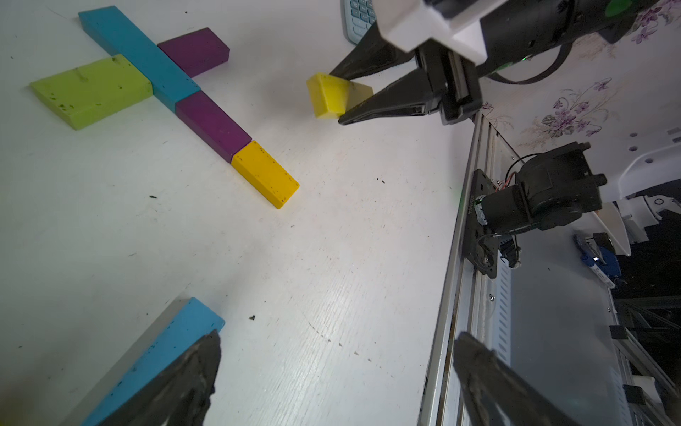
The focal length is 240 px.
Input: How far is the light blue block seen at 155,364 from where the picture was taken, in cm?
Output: approx. 14.1 centimeters
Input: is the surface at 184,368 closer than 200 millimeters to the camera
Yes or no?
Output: yes
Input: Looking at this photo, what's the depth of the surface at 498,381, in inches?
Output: approx. 2.7 inches
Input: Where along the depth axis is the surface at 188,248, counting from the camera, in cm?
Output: approx. 18.2 centimeters
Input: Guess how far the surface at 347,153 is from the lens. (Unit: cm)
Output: approx. 30.6 centimeters
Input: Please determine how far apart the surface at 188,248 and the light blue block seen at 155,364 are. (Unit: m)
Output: approx. 0.071 meters
